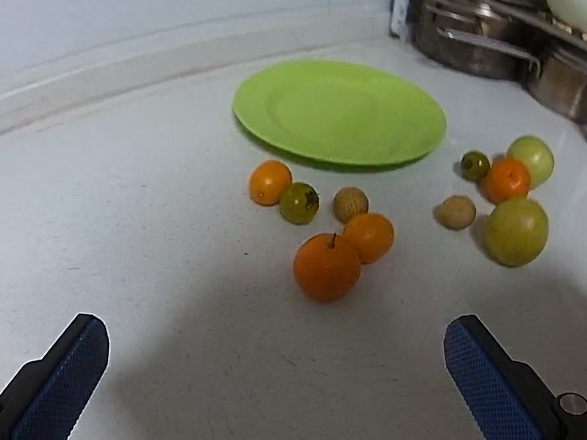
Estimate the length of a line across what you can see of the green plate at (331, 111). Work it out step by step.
Real size: about 21.7 cm
Edges: (235, 94), (445, 132)
Apparent size = sqrt((445 - 235)^2 + (132 - 94)^2) = 213 px
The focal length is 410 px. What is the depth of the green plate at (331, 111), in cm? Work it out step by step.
Distance = focal length * real size / apparent size = 410 * 21.7 / 213 = 41.8 cm
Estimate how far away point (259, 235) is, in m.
0.290
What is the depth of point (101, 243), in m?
0.278
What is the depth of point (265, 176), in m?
0.300
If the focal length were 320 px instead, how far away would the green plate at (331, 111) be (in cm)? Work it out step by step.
Distance = focal length * real size / apparent size = 320 * 21.7 / 213 = 32.6 cm
